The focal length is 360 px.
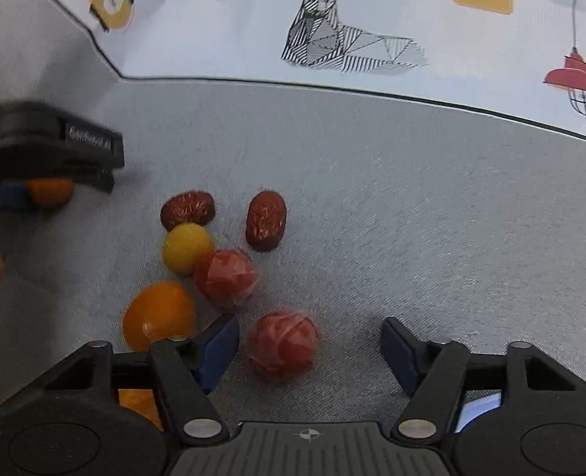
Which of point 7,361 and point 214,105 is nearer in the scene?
point 7,361

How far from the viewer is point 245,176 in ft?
0.74

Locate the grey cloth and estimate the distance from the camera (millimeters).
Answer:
[412, 228], 194 millimeters

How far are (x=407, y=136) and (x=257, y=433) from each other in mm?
218

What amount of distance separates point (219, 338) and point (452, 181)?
167 millimetres

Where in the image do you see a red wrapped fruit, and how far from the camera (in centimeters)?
(283,345), 14.5 centimeters

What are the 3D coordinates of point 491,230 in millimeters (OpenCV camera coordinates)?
(113, -4, 187)

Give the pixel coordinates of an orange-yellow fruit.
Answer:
(158, 316)

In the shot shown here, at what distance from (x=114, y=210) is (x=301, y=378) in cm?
16.4

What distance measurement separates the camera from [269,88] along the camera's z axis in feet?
0.89

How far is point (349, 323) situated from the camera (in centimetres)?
17.2

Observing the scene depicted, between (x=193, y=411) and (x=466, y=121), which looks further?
(x=466, y=121)

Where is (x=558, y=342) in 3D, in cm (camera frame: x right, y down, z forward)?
(13.7, 5.5, 14.7)

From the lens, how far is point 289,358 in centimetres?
14.4

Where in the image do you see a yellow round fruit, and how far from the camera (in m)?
(188, 248), 0.182 m

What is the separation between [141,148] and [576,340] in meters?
0.31

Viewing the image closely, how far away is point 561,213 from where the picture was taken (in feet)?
0.61

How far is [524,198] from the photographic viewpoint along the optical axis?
194 mm

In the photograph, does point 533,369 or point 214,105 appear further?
point 214,105

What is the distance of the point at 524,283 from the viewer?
0.17m

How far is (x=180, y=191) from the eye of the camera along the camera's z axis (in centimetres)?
22.6
